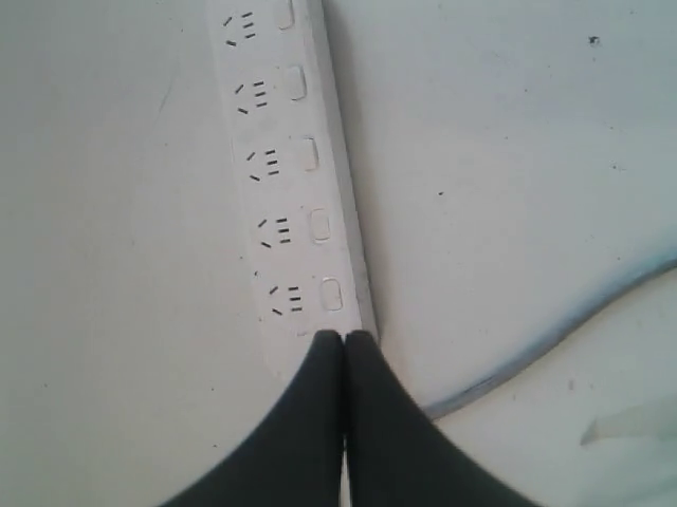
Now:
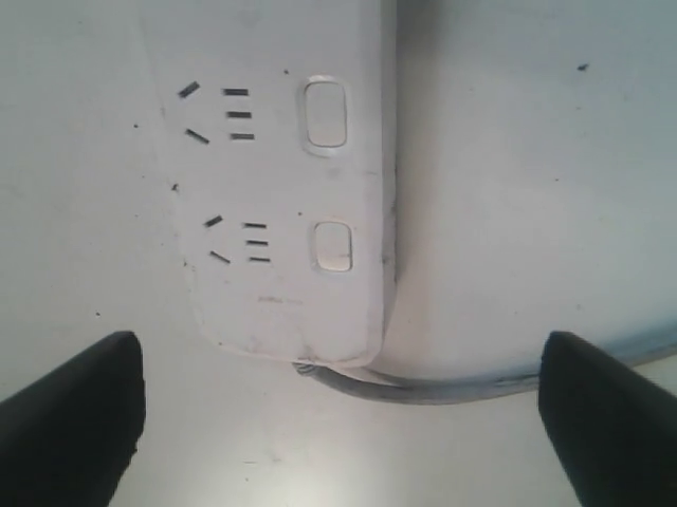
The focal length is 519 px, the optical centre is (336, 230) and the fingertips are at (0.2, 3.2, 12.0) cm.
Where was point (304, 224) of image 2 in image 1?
[316, 283]
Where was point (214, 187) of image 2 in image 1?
[273, 270]
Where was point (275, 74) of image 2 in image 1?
[297, 208]
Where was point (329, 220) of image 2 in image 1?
[328, 278]
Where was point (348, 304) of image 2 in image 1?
[343, 331]
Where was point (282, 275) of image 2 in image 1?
[308, 317]
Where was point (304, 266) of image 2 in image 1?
[318, 310]
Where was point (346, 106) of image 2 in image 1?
[328, 218]
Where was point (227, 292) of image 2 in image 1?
[281, 334]
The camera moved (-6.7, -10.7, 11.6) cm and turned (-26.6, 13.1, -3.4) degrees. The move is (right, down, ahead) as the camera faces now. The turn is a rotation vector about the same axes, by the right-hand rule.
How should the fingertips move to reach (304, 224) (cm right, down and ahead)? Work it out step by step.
Same point in image 1: (316, 283)
Lens distortion: small
With the camera's turn undone = (316, 283) rotated by (26.6, -13.1, 3.4) degrees = (191, 24)
Parallax in y = 24 - 224 = -200 px
Pixels from centre = 24 - 230 = -206 px
Depth = (focal length * move down - pixels from centre * move ahead) / parallax = (519 * (-10.7) - (-206) * 11.6) / (-200) = (-5553.3 - (-2389.6)) / (-200) = -3163.7 / (-200) = 15.8 cm
Right of the camera = (x - centre x) * depth / focal length = (304 - 336) * 15.8 / 519 = -1.0 cm
Down from the camera = (y - centre y) * depth / focal length = (224 - 230) * 15.8 / 519 = -0.2 cm
Offset = (right, down, depth) - fingertips = (-1.0, -0.2, 15.8) - (0.2, 3.2, 12.0) = (-1.2, -3.4, 3.8) cm
Between the fingers? no
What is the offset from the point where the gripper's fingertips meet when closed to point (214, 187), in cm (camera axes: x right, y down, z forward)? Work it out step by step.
Same point in image 1: (273, 270)
Lens distortion: small
With the camera's turn undone = (273, 270) rotated by (26.6, -13.1, 3.4) degrees = (139, 3)
Parallax in y = 3 - 187 = -184 px
Pixels from centre = 3 - 230 = -227 px
Depth = (focal length * move down - pixels from centre * move ahead) / parallax = (519 * (-10.7) - (-227) * 11.6) / (-184) = (-5553.3 - (-2633.2)) / (-184) = -2920.1 / (-184) = 15.9 cm
Right of the camera = (x - centre x) * depth / focal length = (214 - 336) * 15.9 / 519 = -3.7 cm
Down from the camera = (y - centre y) * depth / focal length = (187 - 230) * 15.9 / 519 = -1.3 cm
Offset = (right, down, depth) - fingertips = (-3.7, -1.3, 15.9) - (0.2, 3.2, 12.0) = (-3.9, -4.5, 3.9) cm
Between the fingers? no
